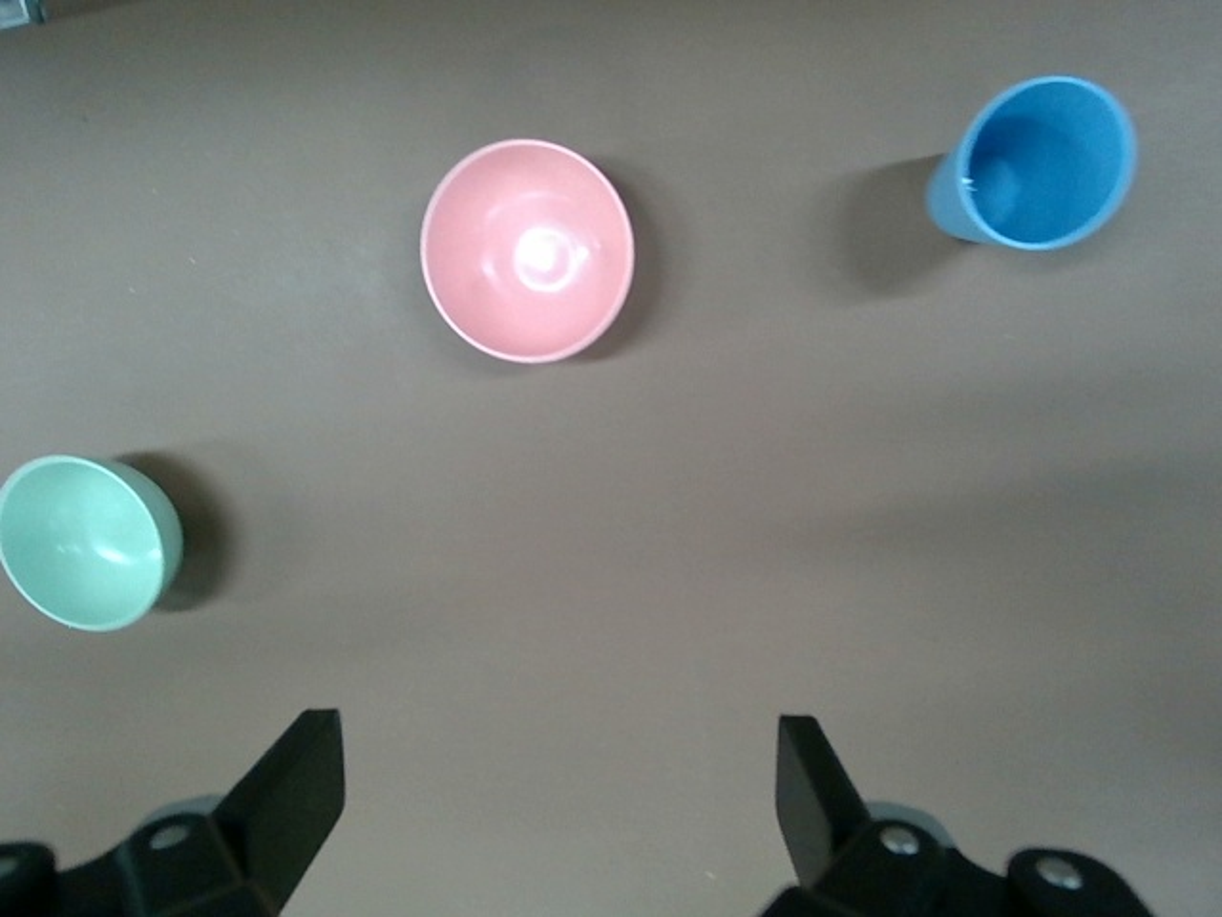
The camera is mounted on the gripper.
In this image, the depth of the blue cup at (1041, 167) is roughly 435 mm.
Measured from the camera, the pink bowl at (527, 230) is 499 mm away.
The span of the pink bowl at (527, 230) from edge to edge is 135 mm.
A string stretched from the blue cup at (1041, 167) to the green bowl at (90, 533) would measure 732 mm.
